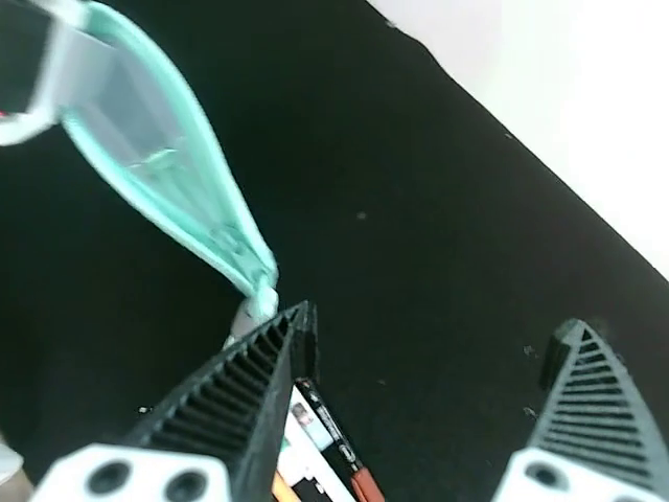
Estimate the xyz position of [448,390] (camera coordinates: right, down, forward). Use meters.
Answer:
(0.099, 0.121, 0.393)

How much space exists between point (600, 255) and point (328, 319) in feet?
0.957

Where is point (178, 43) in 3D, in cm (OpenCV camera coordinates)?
(-15.9, -21.1, 50.1)

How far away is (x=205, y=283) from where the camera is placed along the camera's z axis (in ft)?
1.319

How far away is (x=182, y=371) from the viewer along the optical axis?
1.194 ft

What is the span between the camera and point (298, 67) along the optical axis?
0.499 meters

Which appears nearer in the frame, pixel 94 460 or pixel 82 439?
pixel 94 460

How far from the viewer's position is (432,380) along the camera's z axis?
395mm

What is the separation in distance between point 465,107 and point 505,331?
24.2cm

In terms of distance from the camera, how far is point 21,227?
0.399m

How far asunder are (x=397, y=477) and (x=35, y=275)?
323 millimetres

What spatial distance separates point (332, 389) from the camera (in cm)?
37.7

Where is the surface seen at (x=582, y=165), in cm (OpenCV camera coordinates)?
(24.5, -7.6, 46.1)

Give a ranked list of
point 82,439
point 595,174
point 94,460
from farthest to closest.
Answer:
point 595,174
point 82,439
point 94,460

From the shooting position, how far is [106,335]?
1.207ft

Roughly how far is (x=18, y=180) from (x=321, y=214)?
10.62 inches

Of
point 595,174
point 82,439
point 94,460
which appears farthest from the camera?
point 595,174

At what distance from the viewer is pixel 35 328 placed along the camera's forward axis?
36.1cm

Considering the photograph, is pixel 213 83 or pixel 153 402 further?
pixel 213 83

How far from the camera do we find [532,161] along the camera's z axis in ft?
1.674

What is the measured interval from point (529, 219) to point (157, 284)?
0.369 m

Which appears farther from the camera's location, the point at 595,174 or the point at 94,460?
the point at 595,174

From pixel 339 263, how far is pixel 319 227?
1.61 inches
